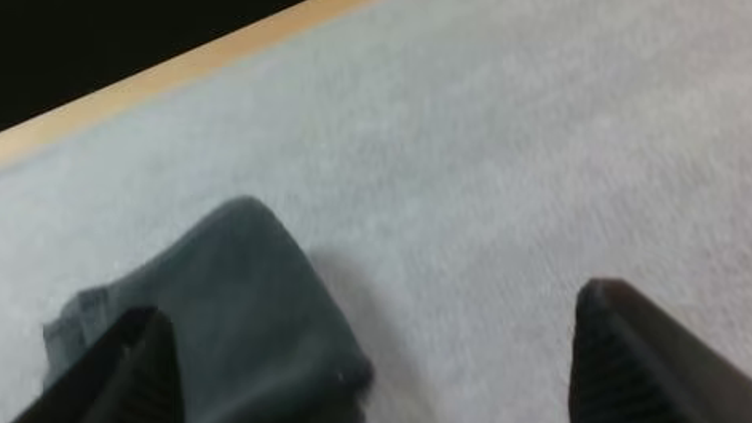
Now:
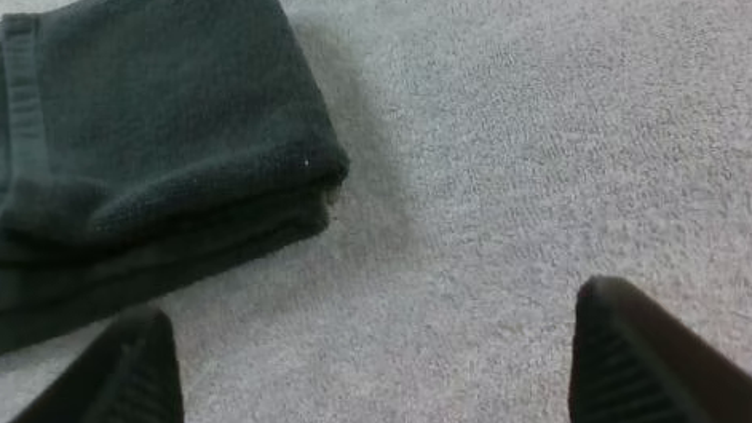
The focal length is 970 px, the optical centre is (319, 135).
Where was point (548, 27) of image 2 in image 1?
[517, 226]
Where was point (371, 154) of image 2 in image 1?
[392, 357]
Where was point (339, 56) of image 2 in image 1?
[353, 277]
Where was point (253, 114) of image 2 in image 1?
[290, 342]
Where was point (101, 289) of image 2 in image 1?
out of view
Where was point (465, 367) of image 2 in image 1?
out of view
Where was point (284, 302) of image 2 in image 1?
out of view
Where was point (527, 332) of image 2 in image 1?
out of view
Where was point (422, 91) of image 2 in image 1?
[425, 296]
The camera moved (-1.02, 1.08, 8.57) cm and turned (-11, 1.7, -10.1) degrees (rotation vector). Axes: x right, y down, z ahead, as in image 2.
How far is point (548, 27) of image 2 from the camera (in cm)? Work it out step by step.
Match in image 1: (517, 226)
Lens distortion: small
Without the rotation = (517, 226) rotated by (11, -1.7, 10.1) degrees = (484, 71)
Shift in x = 484 - 548 = -64 px
Pixels from centre = 484 - 319 = 165 px
Depth = (focal length * move right - pixels from centre * move ahead) / shift = (970 * (-1.02) - 165 * 8.57) / (-64) = (-989.4 - 1414.05) / (-64) = -2403.45 / (-64) = 37.6 cm
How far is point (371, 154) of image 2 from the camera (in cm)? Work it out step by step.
Match in image 1: (392, 357)
Lens distortion: small
Without the rotation = (392, 357) rotated by (11, -1.7, 10.1) degrees = (339, 174)
Shift in x = 339 - 371 = -32 px
Pixels from centre = 339 - 319 = 20 px
Depth = (focal length * move right - pixels from centre * move ahead) / shift = (970 * (-1.02) - 20 * 8.57) / (-32) = (-989.4 - 171.4) / (-32) = -1160.8 / (-32) = 36.3 cm
